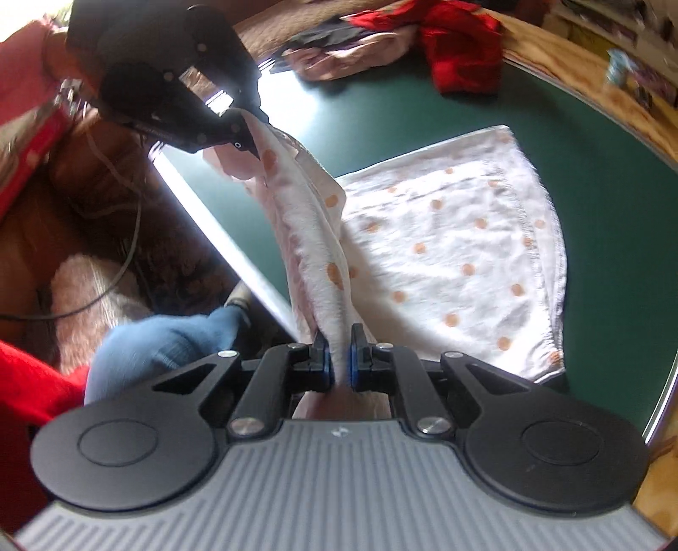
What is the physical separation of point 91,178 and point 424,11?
952mm

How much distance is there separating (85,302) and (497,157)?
2.529ft

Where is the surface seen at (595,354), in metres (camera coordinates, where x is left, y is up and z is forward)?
(-0.259, -0.092, 0.234)

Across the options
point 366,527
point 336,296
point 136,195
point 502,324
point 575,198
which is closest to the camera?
point 366,527

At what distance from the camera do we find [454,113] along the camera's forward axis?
0.39 metres

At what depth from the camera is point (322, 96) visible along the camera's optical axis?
0.46m

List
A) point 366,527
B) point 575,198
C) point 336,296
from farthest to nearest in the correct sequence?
point 575,198, point 336,296, point 366,527

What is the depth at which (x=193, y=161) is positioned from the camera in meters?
0.46

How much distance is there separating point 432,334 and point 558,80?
54.3 cm

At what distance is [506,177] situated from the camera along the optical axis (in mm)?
312

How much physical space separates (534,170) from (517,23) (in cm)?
58.2

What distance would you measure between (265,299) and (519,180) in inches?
12.14

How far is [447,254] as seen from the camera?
28.5 centimetres

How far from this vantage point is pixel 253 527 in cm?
3.3

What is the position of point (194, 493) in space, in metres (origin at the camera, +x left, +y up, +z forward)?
(0.025, -0.039, 0.039)

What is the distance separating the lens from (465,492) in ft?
0.13

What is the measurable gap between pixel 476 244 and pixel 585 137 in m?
0.29

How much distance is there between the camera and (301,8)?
0.92 m

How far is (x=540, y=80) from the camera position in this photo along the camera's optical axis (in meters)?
0.40

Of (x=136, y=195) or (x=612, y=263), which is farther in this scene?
(x=136, y=195)

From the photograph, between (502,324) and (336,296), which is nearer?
(336,296)

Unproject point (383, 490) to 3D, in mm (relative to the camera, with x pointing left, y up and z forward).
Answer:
(-7, -36, 41)

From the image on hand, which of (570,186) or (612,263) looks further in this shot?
(570,186)
